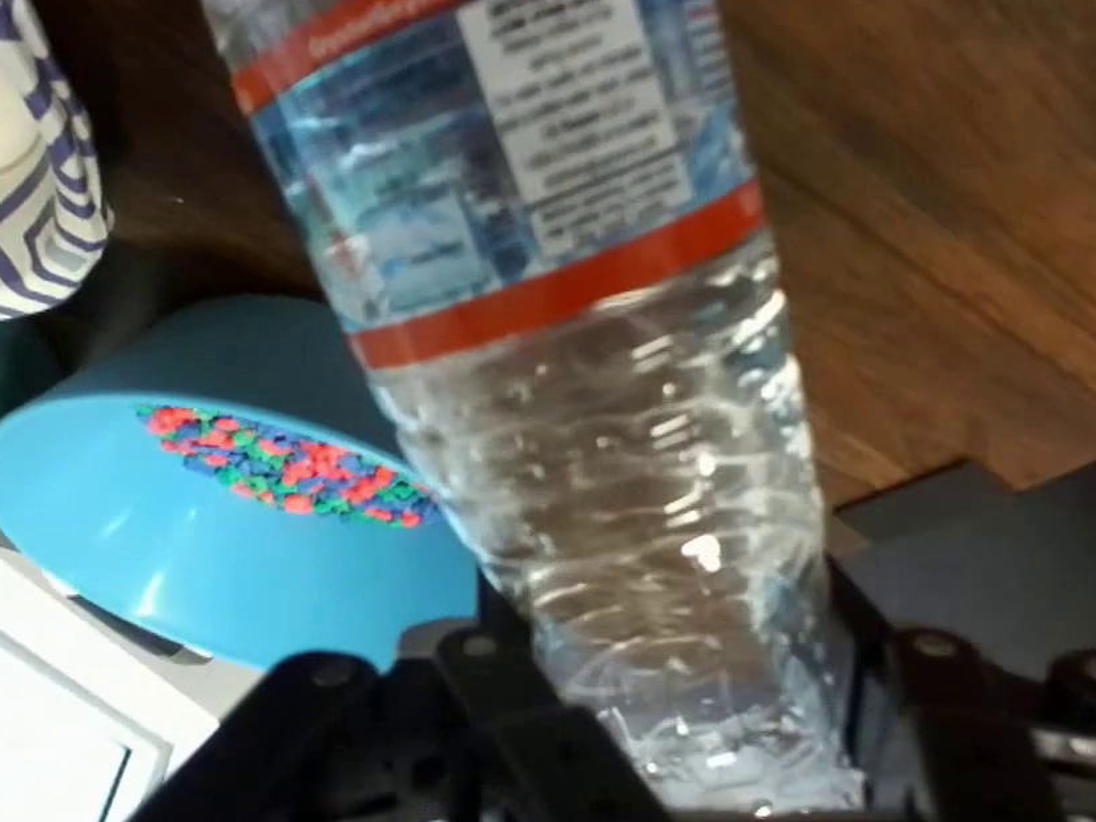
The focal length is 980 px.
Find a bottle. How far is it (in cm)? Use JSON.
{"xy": [498, 127], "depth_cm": 10.4}
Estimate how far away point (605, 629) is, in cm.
13.1
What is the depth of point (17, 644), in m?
1.03
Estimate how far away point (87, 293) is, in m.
0.31
